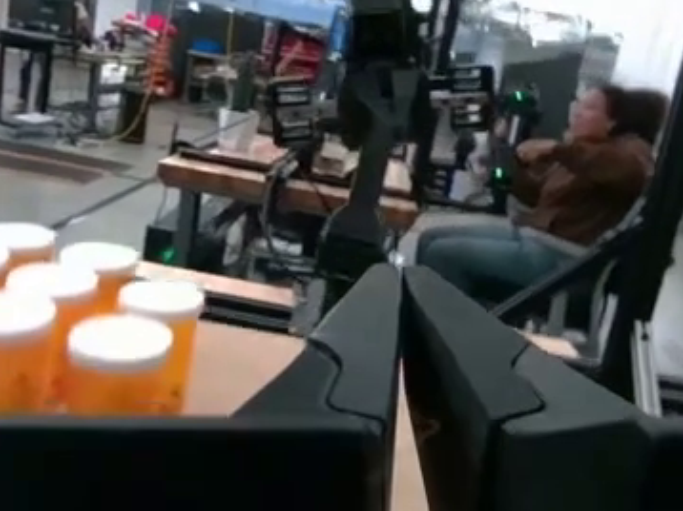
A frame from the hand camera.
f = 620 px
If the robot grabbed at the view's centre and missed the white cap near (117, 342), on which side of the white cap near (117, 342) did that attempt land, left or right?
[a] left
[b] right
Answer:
[b] right
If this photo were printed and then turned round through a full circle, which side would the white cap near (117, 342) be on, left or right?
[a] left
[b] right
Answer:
[a] left
